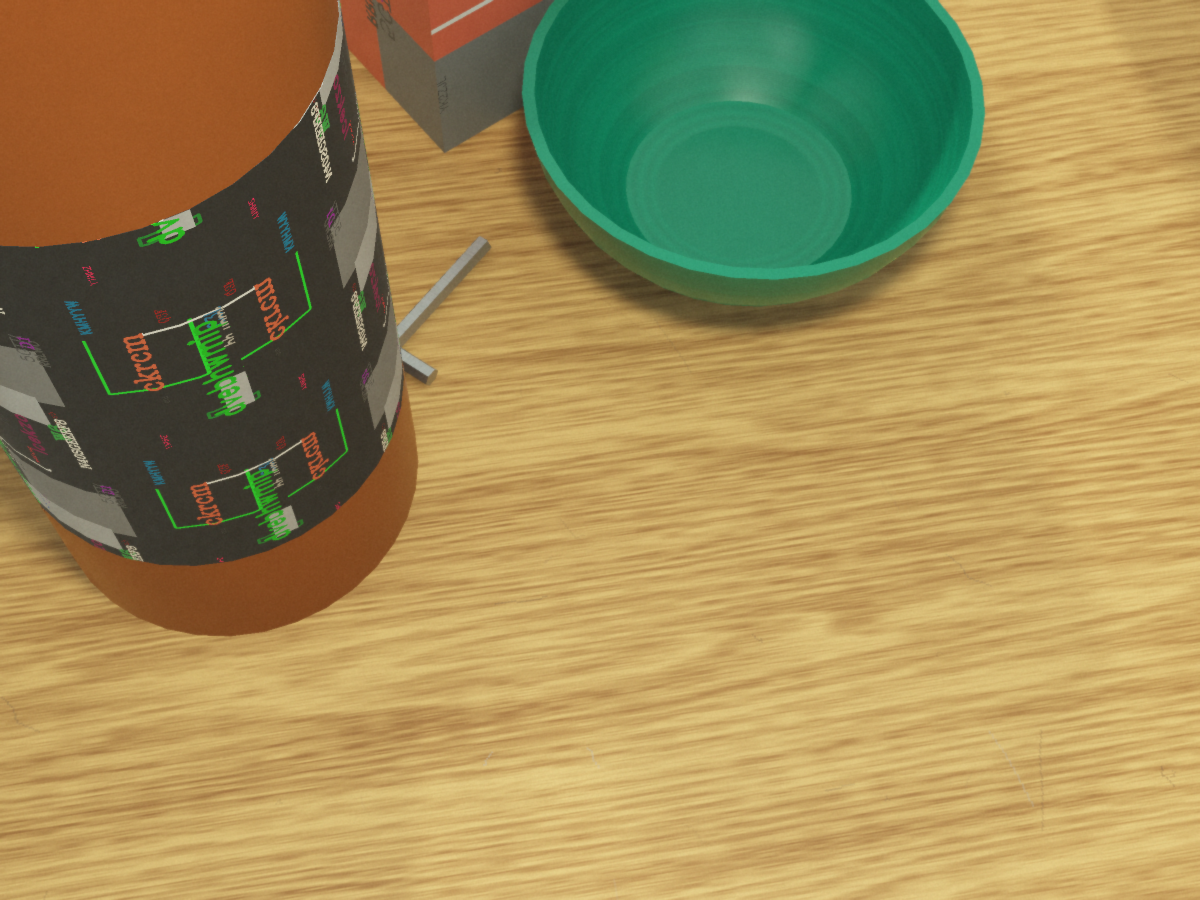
**Question:** Tell me how far it is between the bowl seen at (753, 136) and the hex key seen at (433, 303). In centimetres, please. Round it.
**Answer:** 10 centimeters

**Question:** Is the hex key seen at (433, 303) more remote from the camera than point (103, 172)?
**Answer:** yes

**Question:** is the camera less than 20 centimeters away from the bowl seen at (753, 136)
**Answer:** no

